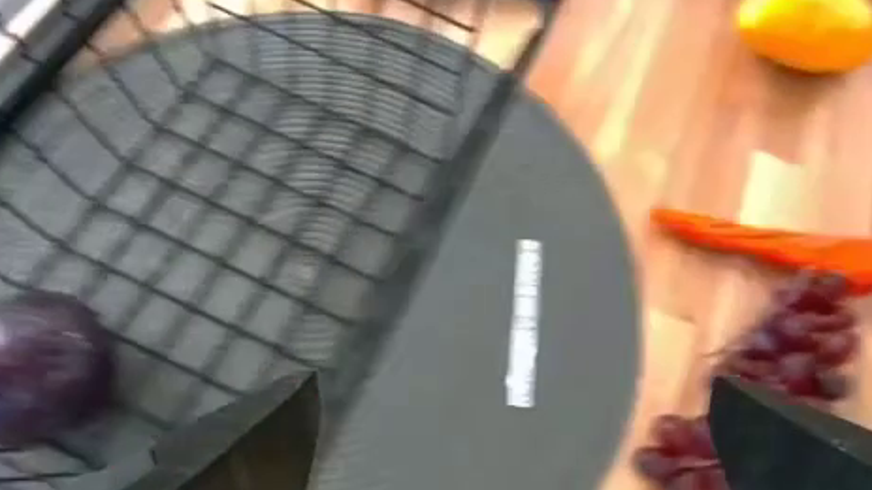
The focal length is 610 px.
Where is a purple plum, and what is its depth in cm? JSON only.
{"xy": [36, 362], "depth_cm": 24.9}
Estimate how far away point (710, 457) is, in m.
0.302
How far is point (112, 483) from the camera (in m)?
0.065
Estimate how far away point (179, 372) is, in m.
0.303
